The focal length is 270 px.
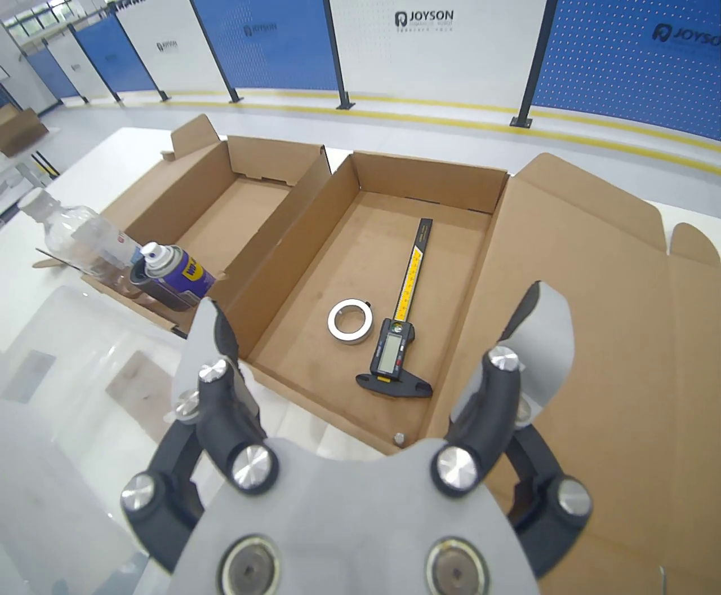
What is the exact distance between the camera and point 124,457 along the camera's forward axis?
26.8 centimetres

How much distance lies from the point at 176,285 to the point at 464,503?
32.5 centimetres

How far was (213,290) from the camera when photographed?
0.295 meters

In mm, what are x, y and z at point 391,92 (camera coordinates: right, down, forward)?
(267, -1593, 2178)

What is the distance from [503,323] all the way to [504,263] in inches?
2.36

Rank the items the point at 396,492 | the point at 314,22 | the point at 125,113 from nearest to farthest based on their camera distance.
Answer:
the point at 396,492
the point at 314,22
the point at 125,113

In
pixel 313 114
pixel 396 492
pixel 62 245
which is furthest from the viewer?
pixel 313 114

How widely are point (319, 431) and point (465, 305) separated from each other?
0.184m

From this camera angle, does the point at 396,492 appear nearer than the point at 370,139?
Yes

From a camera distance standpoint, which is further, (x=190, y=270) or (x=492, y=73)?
(x=492, y=73)

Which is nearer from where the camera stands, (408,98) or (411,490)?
(411,490)

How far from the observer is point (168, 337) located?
34.0cm

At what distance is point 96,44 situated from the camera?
3113mm

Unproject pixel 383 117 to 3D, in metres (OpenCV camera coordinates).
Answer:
(0.205, -1.404, 2.219)

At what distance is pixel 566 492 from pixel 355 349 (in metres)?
0.236

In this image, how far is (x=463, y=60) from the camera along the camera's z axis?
1.754 m

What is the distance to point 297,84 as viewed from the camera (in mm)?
2517

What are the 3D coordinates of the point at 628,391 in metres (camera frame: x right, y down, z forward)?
(0.225, 0.088, 0.209)

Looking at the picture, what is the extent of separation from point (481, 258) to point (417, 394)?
0.149 meters

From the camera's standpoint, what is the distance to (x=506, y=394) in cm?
7.4

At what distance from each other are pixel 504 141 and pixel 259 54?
2340mm

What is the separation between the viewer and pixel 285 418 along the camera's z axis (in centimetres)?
26.5

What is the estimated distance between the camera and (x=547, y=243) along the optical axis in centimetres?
26.5
